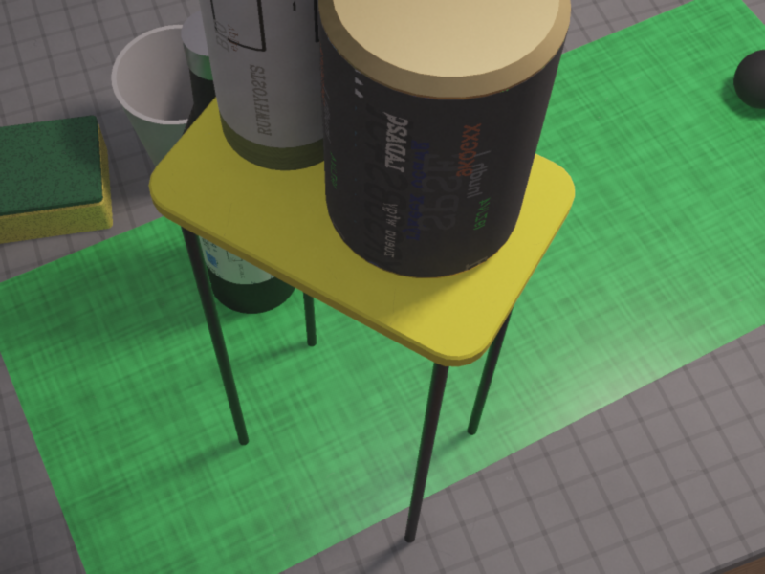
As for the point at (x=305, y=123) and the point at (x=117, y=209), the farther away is the point at (x=117, y=209).
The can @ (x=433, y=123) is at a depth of 11.6 in.
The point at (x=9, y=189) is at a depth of 26.4 in.
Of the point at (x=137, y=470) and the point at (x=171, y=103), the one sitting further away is the point at (x=171, y=103).
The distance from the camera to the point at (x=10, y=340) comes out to 26.0 in.
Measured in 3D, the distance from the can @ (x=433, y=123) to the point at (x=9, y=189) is 17.9 in.
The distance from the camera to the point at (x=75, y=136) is 27.2 in.
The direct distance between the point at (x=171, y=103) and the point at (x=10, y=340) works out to 7.7 in.
